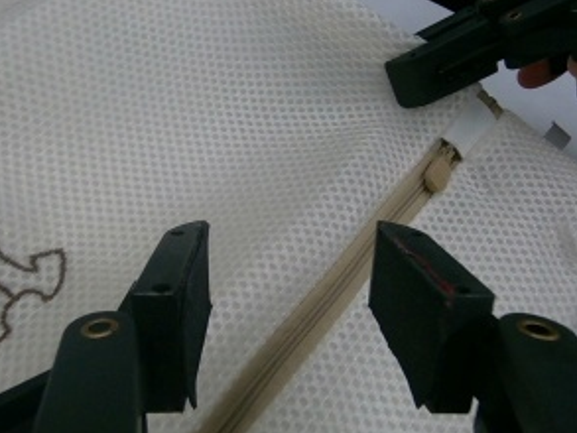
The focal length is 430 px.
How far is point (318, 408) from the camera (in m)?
0.144
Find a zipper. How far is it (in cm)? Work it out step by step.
Location: (280, 357)
Opposite edges: (307, 296), (335, 318)
Span in pixels = √((335 − 307)² + (318 − 296)²) = 36 px
Real span ≈ 1.3 cm
Distance = focal length × real span ÷ span in pixels = 430 × 1.3 ÷ 36 = 15.5 cm
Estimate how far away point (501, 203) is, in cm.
19.5
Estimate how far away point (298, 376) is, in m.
0.149
